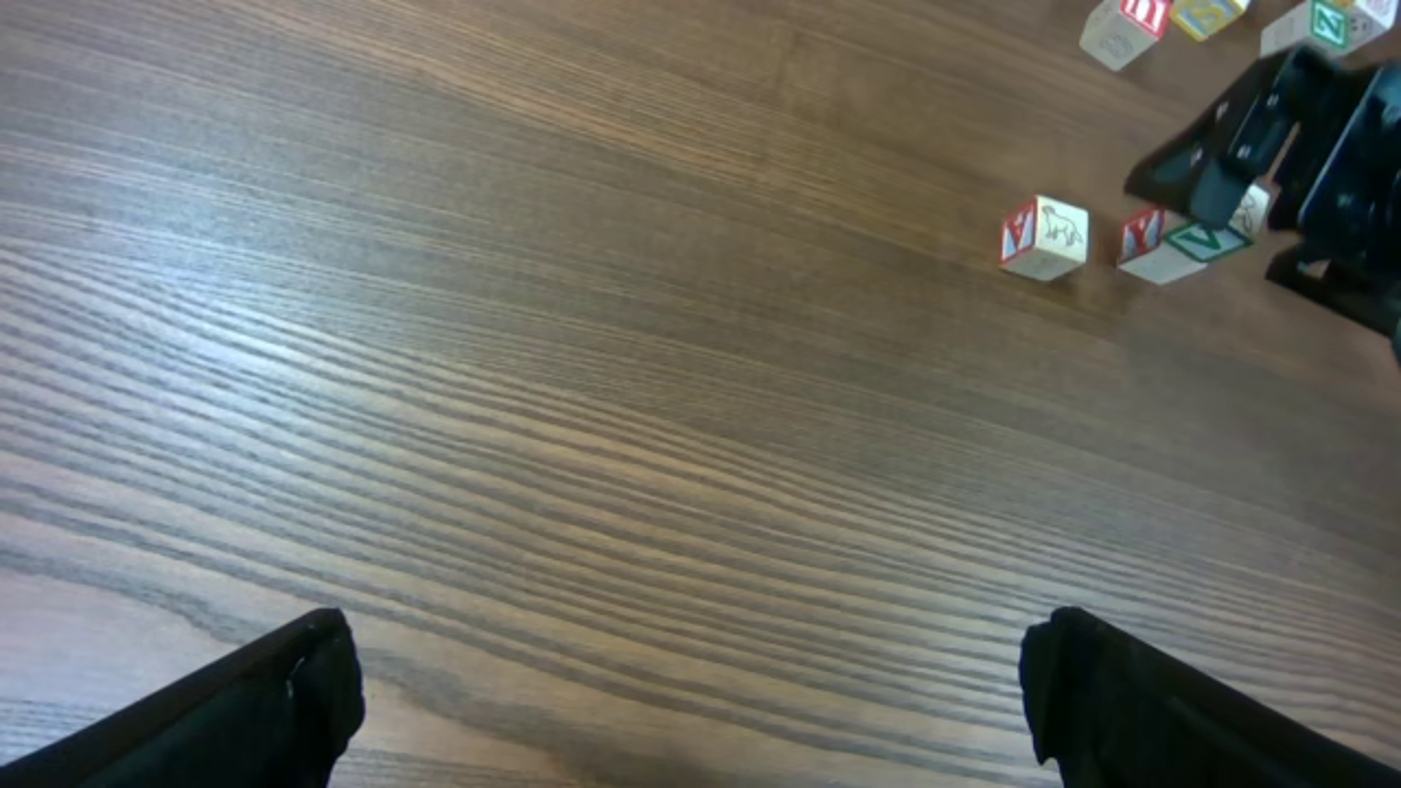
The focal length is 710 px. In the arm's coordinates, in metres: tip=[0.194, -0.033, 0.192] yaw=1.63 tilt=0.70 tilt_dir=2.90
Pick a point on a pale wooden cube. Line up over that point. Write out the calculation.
Pale wooden cube: at (1047, 228)
Going straight down, the gripper lands at: (578, 578)
Gap right in the picture ~ 0.218 m
Gap up in the picture ~ 0.166 m
Picture right, in the arm's axes = (cos(yaw), sin(yaw)) = (cos(1.63), sin(1.63)) = (-0.059, 0.998)
Picture up, in the arm's axes = (-sin(yaw), cos(yaw)) = (-0.998, -0.059)
Move = gap right * picture right + gap up * picture up = 0.218 * (-0.059, 0.998) + 0.166 * (-0.998, -0.059) = (-0.179, 0.208) m
Goal = tip + move = (0.194, -0.033) + (-0.179, 0.208) = (0.015, 0.175) m
Distance to move = sqrt((-0.179)**2 + 0.208**2) = 0.274 m
Already lined up (within 0.02 m)? 0.274 >= 0.02, so no
